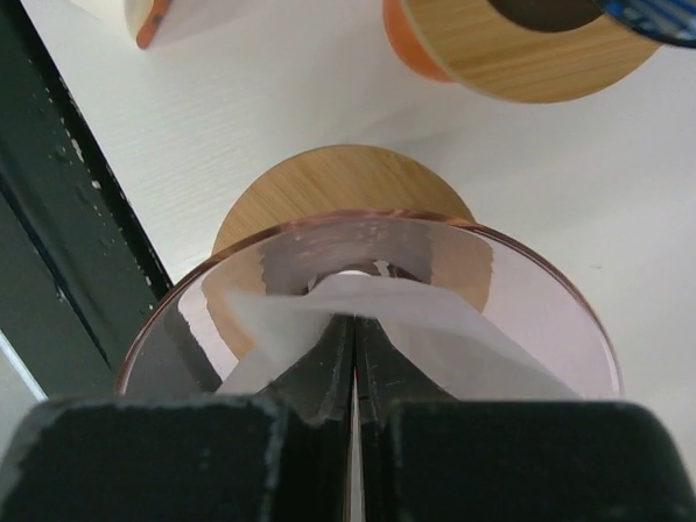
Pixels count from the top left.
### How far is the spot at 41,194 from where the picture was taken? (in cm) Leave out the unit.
31.6

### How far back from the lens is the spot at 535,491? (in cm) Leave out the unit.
2.9

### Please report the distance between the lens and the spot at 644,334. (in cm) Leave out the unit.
37.9

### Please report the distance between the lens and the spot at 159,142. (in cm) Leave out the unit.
31.1

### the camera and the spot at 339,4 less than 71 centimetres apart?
Yes.

